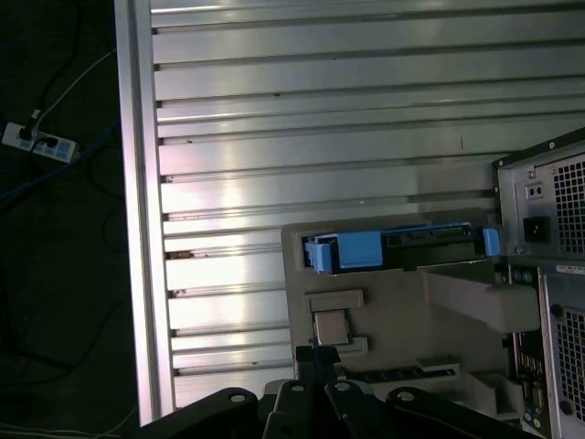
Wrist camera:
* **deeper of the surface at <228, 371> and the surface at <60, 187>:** surface at <60, 187>
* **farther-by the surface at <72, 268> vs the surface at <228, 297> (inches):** 31.6
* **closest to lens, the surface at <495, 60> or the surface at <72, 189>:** surface at <495, 60>
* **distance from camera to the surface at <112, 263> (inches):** 46.6
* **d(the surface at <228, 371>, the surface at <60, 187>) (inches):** 43.7
